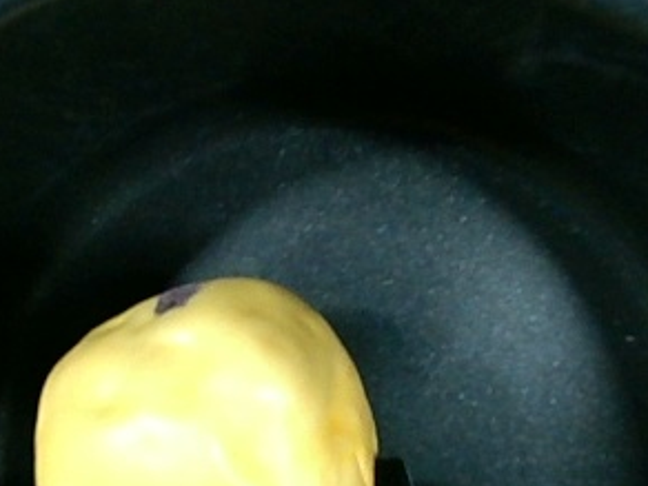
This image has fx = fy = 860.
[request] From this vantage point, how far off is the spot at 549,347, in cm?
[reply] 17.4 centimetres
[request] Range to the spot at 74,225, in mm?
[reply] 171 millimetres
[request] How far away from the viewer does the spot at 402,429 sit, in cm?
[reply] 17.7 centimetres
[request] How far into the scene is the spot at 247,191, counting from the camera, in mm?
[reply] 180 millimetres
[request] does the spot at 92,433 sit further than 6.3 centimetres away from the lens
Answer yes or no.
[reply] yes
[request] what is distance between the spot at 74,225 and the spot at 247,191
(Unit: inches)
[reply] 1.4 inches
